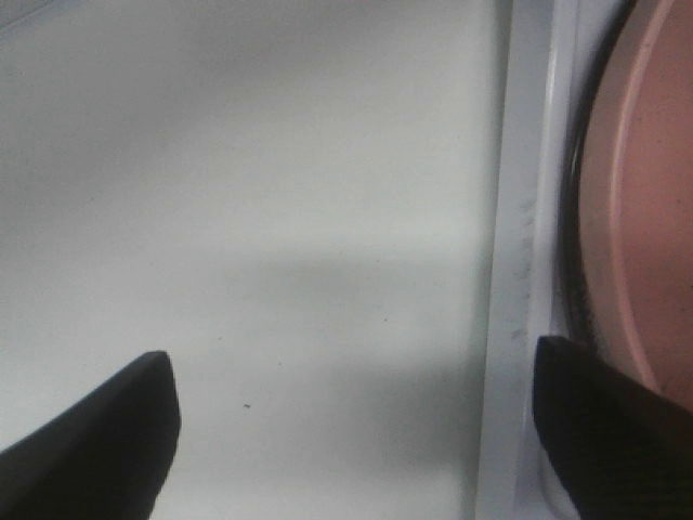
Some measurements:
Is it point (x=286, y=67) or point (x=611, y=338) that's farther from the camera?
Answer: point (x=286, y=67)
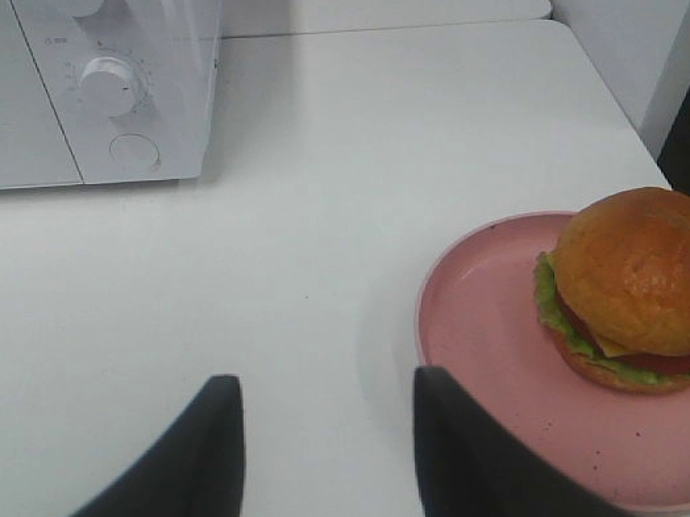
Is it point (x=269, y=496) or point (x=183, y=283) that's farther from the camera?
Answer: point (x=183, y=283)
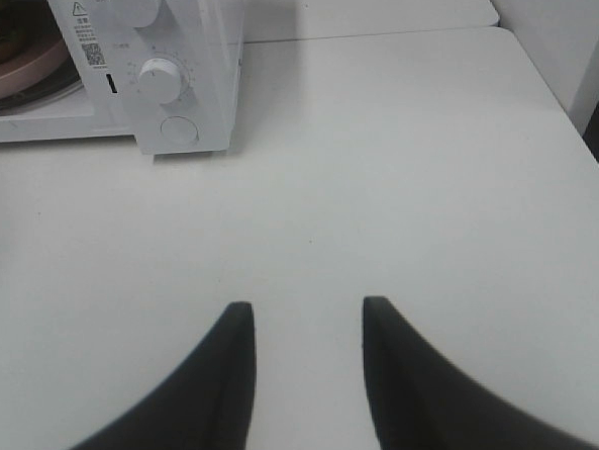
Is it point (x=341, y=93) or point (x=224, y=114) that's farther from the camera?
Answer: point (x=341, y=93)
